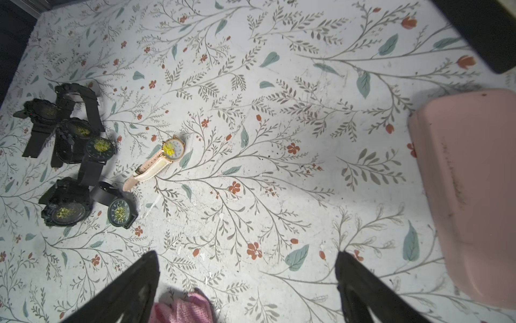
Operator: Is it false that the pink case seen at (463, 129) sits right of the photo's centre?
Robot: no
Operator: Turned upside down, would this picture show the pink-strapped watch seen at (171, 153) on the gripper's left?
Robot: no
